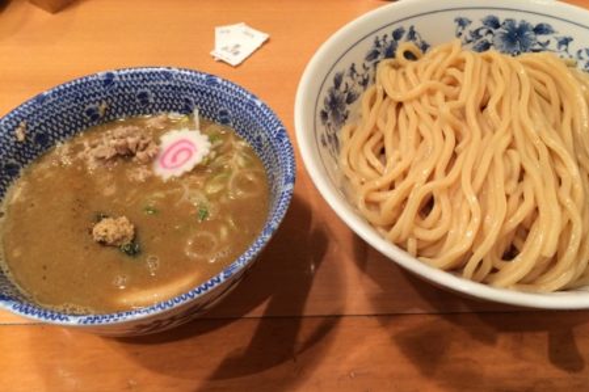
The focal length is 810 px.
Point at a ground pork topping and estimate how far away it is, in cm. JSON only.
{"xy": [123, 146], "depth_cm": 53.1}
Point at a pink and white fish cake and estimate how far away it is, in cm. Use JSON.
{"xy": [180, 152], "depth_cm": 53.9}
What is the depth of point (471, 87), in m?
0.543
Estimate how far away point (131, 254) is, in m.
0.486
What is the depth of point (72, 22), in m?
0.720
